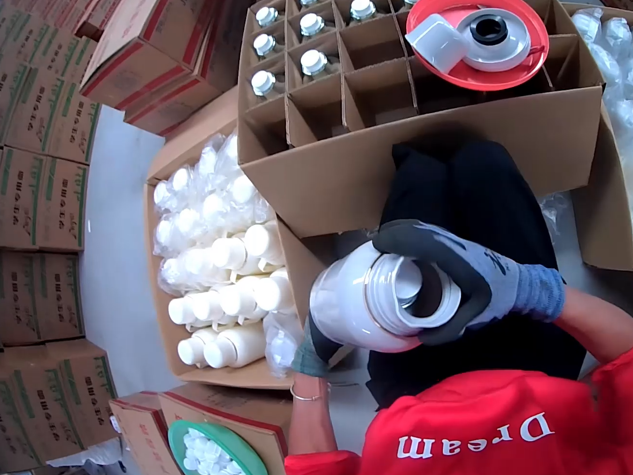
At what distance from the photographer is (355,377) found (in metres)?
0.75

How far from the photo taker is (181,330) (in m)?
0.90

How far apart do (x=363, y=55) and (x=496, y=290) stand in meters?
0.57

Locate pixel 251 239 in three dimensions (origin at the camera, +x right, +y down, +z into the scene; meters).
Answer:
(-0.160, 0.005, 0.722)

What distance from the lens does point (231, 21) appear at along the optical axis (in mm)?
985

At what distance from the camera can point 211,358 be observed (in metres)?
0.77

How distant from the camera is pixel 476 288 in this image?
224 mm

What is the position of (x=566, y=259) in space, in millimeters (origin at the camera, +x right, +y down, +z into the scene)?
(639, 70, 565)

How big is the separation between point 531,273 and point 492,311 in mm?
62

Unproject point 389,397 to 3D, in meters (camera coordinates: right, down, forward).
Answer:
(0.111, 0.268, 0.428)

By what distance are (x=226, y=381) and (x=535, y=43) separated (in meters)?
1.07

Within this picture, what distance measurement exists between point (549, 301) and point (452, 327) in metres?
0.11

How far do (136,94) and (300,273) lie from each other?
106.1cm

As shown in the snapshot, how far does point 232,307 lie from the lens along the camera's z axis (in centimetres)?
75.1

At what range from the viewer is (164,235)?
870mm

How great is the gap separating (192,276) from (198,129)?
551 millimetres

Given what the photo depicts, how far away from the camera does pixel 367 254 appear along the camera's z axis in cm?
28.4

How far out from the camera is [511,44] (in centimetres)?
29.9
